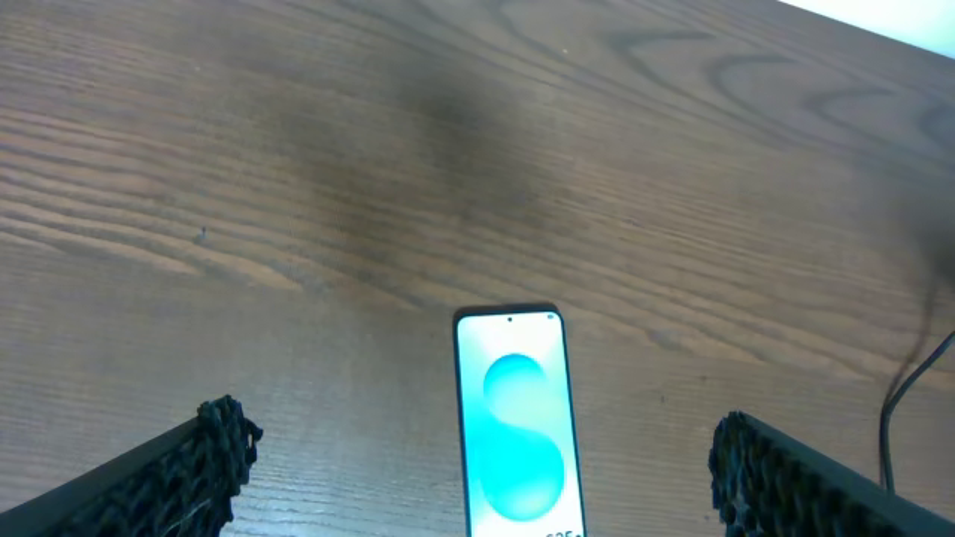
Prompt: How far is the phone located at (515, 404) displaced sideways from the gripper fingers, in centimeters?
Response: right: 2.2 centimeters

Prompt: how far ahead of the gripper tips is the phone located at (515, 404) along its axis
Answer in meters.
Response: around 0.171 meters

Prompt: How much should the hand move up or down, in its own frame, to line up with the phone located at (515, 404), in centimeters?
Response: down: 14.3 centimeters

